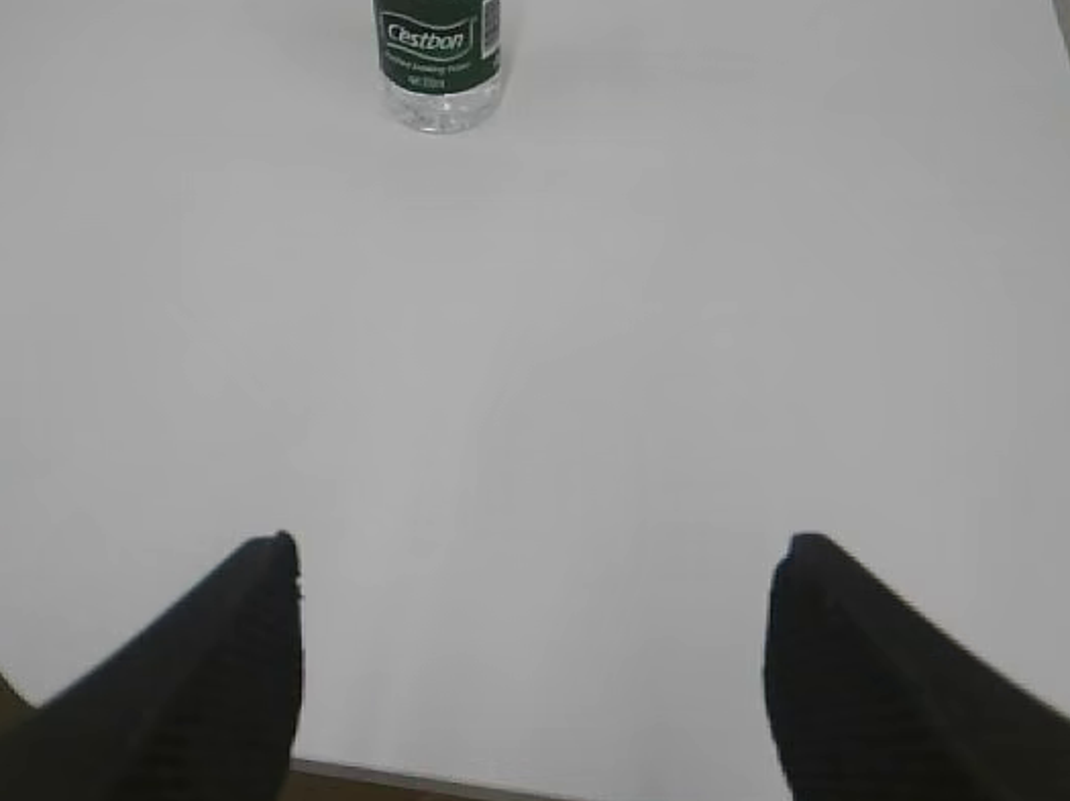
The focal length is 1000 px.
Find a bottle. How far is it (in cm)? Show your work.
Position in the image: (437, 21)
Endpoints: (376, 22), (500, 22)
Span in pixels = 500 - 376 = 124 px
Actual span ≈ 5.7 cm
Depth = focal length * actual span / span in pixels = 1000 * 5.7 / 124 = 46.0 cm
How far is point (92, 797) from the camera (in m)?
0.068
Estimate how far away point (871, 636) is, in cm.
9.1
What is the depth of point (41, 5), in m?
0.543
